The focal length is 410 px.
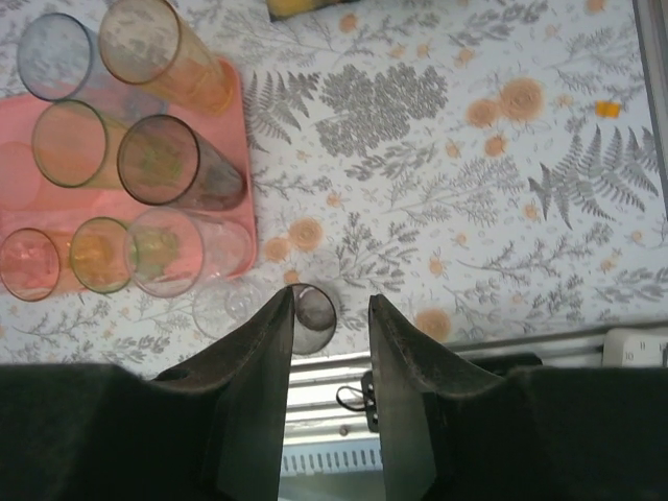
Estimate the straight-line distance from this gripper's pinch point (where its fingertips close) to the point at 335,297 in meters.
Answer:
0.341

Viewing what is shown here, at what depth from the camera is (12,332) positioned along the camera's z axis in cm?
57.6

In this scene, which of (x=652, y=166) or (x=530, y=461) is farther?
(x=652, y=166)

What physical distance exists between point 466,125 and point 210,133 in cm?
30.5

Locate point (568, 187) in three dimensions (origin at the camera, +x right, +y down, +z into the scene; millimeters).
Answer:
(249, -66, 437)

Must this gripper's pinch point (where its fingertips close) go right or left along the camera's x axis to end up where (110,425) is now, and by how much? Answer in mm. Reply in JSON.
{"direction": "left", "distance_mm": 18}

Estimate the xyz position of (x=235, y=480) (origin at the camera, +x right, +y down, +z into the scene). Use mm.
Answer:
(-18, 41, 72)

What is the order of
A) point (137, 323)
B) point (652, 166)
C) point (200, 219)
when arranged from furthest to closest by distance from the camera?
point (137, 323) → point (652, 166) → point (200, 219)

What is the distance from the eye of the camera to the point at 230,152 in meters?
0.502

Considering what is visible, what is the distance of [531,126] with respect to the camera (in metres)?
0.442

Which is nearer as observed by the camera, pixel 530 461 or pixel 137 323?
pixel 530 461

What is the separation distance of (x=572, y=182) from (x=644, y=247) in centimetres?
10.0

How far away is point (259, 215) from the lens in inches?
19.77

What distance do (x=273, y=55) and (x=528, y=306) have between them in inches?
16.29

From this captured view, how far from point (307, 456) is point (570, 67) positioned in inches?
21.04

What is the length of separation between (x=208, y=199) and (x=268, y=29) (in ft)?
0.761

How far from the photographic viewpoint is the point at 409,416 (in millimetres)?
69

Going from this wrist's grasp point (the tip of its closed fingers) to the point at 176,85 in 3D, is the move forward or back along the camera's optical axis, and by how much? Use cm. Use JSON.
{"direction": "forward", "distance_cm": 24.0}

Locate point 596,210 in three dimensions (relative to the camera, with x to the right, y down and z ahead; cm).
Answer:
(27.7, -4.1, 43.3)

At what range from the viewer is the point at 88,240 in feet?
1.473

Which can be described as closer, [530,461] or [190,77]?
[530,461]

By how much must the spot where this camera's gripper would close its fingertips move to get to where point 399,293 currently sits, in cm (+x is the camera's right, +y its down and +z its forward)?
(7.4, 3.3, 32.4)

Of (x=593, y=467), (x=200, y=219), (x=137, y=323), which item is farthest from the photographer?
(x=137, y=323)

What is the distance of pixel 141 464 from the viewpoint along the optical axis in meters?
0.040

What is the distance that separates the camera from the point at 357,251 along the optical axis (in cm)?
48.1

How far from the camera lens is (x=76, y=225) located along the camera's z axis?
0.544 m

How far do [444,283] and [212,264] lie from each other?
9.92 inches
